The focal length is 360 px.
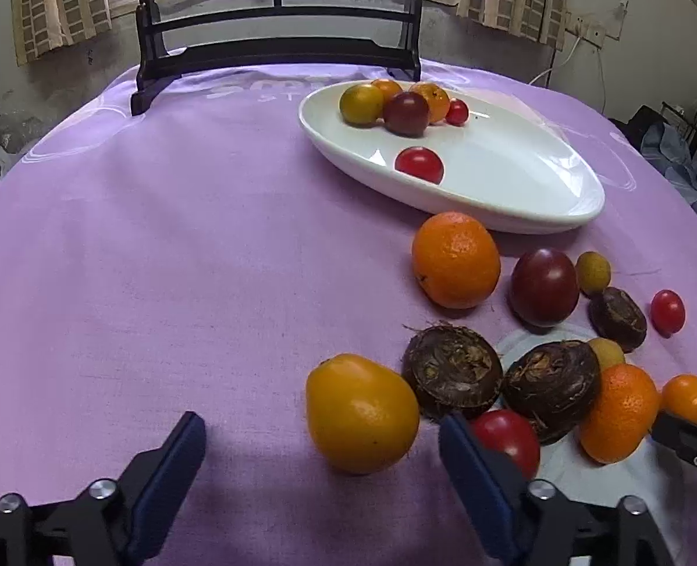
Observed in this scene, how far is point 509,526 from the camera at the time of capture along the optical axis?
0.06m

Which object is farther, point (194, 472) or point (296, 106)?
point (296, 106)

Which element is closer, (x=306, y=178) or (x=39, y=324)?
(x=39, y=324)

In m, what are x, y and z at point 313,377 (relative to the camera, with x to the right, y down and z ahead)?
(-0.011, 0.030, 0.113)

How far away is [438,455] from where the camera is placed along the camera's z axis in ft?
0.40

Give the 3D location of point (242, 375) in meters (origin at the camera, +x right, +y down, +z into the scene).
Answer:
(-0.042, 0.037, 0.136)

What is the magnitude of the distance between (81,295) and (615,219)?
0.42 metres

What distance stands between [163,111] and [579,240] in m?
0.42

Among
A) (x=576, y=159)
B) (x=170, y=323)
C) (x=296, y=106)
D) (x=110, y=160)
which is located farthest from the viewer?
(x=296, y=106)

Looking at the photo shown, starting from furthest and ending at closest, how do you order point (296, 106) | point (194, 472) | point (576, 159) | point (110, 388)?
point (296, 106) → point (576, 159) → point (110, 388) → point (194, 472)

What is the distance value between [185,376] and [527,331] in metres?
0.16

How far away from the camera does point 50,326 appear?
0.448 feet

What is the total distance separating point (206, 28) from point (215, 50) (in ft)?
2.16

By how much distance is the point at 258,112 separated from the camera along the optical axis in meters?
0.31

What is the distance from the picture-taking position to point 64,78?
757 mm

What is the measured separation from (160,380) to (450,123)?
345mm

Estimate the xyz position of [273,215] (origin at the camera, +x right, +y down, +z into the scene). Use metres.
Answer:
(-0.044, -0.041, 0.207)

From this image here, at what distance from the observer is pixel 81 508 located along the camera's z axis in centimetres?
5.0

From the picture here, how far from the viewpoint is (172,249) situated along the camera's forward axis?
181 millimetres

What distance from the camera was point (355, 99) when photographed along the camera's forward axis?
277 millimetres

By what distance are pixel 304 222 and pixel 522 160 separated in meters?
0.23

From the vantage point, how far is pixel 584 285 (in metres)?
0.19

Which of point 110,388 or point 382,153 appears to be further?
point 382,153
